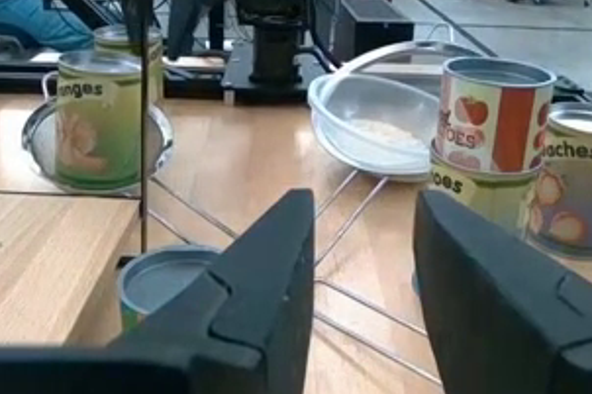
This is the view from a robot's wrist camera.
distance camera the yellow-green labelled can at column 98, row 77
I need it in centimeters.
About 45.4 cm
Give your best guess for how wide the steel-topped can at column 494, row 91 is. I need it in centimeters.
About 5.8 cm
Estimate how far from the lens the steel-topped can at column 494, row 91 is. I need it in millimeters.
About 347 mm
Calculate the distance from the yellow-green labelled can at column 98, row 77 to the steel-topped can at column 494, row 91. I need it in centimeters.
About 27.4 cm
